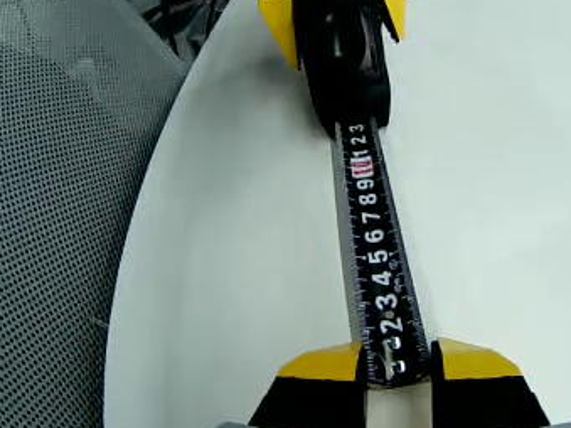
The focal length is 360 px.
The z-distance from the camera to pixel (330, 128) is 0.196 meters.
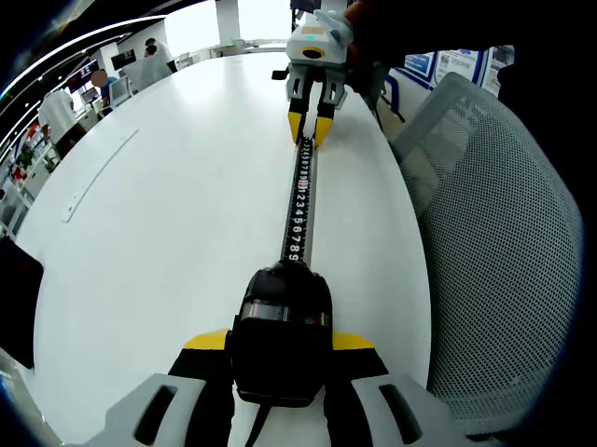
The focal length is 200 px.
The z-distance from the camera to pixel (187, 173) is 0.246 meters.
